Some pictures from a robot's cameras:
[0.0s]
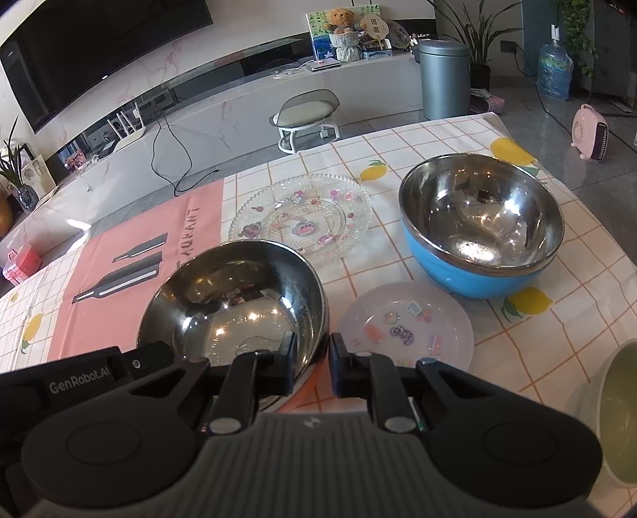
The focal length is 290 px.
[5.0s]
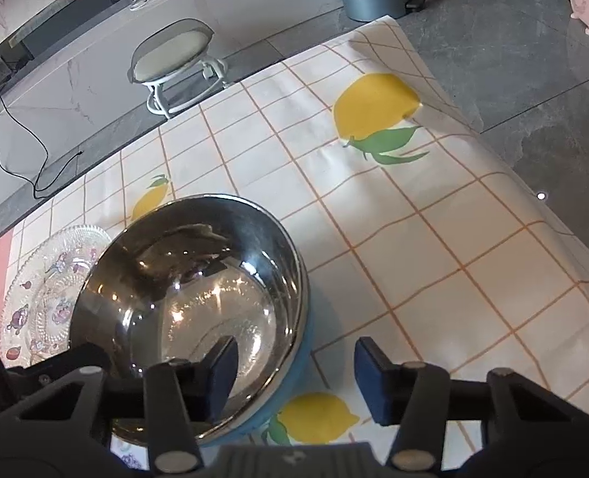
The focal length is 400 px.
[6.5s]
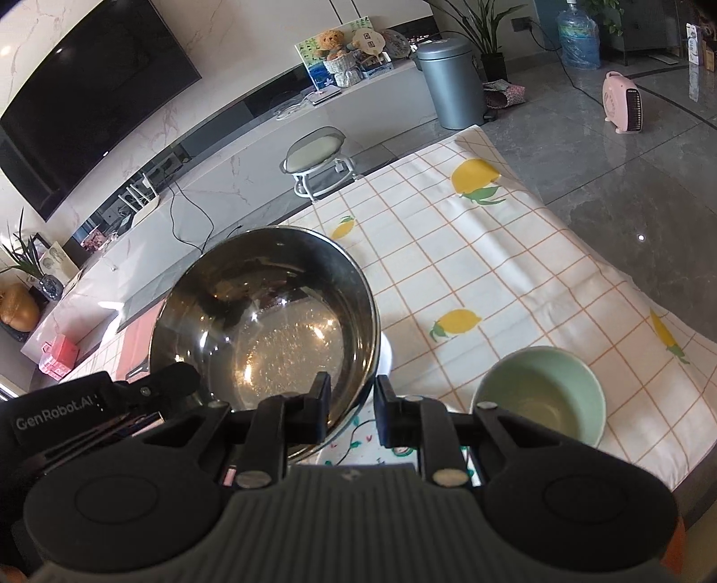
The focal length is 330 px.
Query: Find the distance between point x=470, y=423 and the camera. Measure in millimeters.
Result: Roughly 83 millimetres.
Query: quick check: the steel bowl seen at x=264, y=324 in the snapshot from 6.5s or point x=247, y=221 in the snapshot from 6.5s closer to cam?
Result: The steel bowl seen at x=264, y=324 in the snapshot from 6.5s, I think.
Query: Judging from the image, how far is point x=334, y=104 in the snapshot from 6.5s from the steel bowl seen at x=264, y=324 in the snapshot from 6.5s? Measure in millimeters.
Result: That's roughly 1410 millimetres.
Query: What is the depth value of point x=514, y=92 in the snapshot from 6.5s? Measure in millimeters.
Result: Approximately 1221 millimetres.
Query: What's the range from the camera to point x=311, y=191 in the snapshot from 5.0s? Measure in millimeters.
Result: Point x=311, y=191 in the snapshot from 5.0s sits about 283 millimetres away.
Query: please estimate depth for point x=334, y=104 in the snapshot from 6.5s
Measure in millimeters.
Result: 1294 millimetres from the camera.
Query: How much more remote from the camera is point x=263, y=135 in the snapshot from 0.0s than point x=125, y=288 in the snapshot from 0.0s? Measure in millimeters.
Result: by 1005 millimetres
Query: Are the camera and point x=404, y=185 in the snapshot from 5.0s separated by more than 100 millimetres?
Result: Yes.
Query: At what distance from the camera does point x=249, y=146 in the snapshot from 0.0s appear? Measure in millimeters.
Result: That's 1343 millimetres.
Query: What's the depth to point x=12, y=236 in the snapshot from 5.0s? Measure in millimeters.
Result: The camera is 392 millimetres from point x=12, y=236 in the snapshot from 5.0s.
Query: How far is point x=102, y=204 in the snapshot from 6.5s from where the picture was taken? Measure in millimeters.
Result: I'd say 1446 millimetres.
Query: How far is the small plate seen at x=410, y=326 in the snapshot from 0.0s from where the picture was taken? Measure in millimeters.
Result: About 208 millimetres from the camera.
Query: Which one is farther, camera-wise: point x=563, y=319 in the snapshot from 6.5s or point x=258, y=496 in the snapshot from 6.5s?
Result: Point x=563, y=319 in the snapshot from 6.5s lies farther out.
